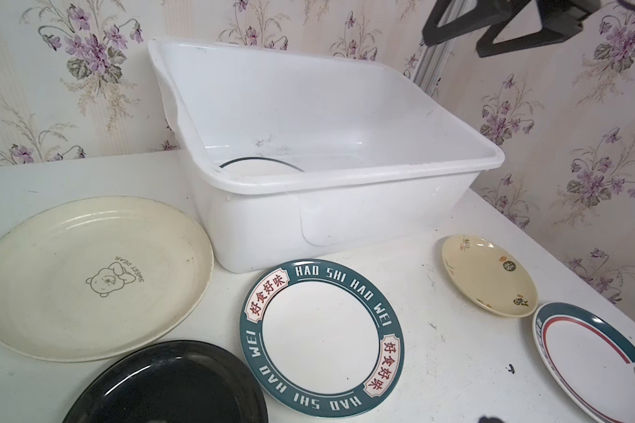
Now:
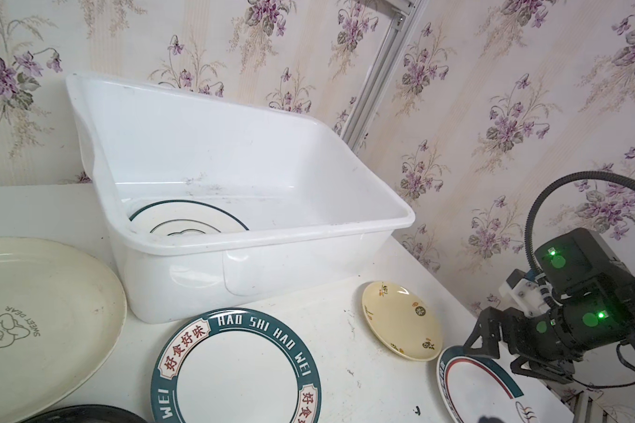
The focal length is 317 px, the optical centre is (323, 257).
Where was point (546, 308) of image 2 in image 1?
moved
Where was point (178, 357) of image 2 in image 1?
[262, 303]
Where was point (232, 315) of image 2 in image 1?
[309, 266]
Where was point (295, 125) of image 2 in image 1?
[362, 72]
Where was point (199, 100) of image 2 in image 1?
[266, 54]
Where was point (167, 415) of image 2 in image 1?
[256, 354]
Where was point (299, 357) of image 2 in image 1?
[379, 308]
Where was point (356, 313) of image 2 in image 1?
[435, 268]
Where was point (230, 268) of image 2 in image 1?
[307, 214]
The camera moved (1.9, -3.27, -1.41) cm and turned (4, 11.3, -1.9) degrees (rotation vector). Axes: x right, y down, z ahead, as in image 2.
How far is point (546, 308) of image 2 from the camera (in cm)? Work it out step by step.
In image 1: it moved, so can't triangulate
Estimated depth ≈ 42.5 cm
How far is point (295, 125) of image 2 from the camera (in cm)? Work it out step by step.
In image 1: (362, 72)
Lens distortion: small, but non-square pixels can throw off triangulation
Estimated depth ≈ 62.0 cm
